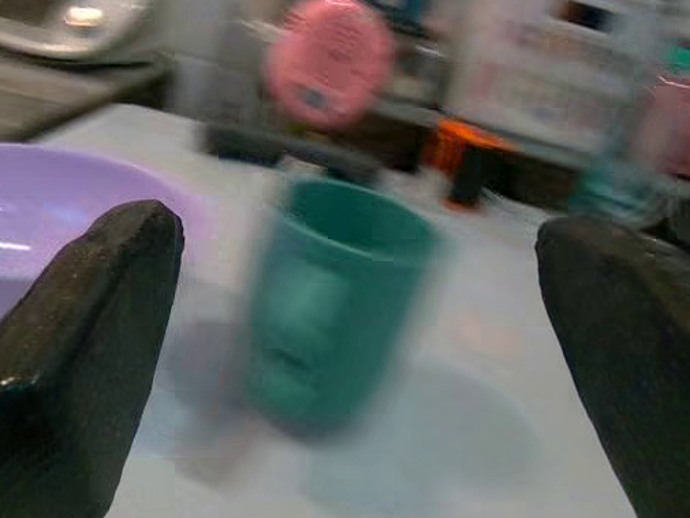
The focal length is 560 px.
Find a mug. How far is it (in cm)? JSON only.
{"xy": [347, 257], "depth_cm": 20.3}
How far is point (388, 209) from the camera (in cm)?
27.1
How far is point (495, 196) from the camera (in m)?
0.715
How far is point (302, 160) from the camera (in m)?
0.601
